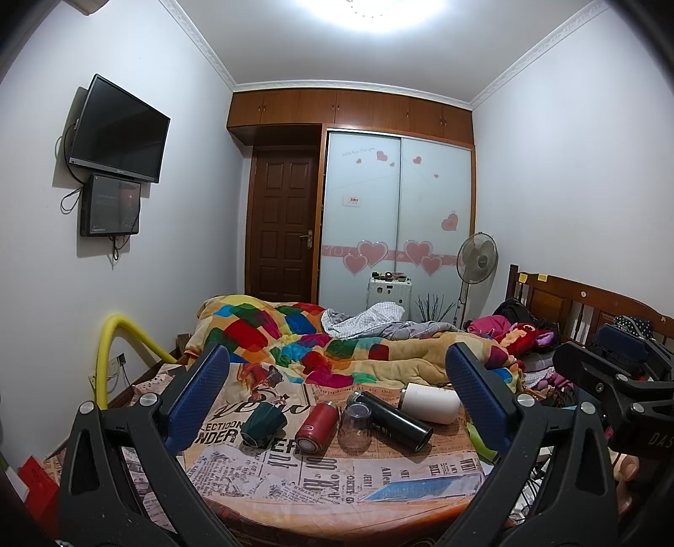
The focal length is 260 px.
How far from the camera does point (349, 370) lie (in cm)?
89.5

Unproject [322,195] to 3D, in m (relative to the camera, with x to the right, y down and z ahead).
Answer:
(-0.142, -0.697, 2.298)

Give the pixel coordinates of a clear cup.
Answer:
(355,425)

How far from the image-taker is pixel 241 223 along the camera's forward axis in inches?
115.63

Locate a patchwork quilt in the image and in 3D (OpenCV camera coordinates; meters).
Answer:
[319, 341], at (-0.077, 0.299, 1.077)

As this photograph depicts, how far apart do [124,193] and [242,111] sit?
172.6 cm

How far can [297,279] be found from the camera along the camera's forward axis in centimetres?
301.6

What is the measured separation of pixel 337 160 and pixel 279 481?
2408 mm

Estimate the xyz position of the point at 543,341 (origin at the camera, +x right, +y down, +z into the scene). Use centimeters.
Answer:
(100.0, 34.2, 93.5)

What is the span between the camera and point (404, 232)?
2351mm

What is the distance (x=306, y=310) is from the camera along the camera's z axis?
1.33 m

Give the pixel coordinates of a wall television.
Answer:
[118,130]

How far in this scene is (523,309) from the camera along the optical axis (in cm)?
126.6

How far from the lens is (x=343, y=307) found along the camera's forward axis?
244.3 centimetres

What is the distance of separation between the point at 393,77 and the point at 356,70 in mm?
353

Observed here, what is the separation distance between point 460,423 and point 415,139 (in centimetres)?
243.3

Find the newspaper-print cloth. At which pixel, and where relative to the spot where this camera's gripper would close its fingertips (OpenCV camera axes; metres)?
(337, 475), offset (-0.001, 0.336, 0.232)

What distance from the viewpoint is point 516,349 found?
3.190 ft

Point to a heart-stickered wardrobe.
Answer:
(396,210)

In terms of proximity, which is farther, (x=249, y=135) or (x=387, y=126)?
(x=249, y=135)

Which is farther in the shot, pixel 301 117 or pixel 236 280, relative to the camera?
pixel 236 280

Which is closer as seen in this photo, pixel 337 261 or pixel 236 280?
pixel 337 261
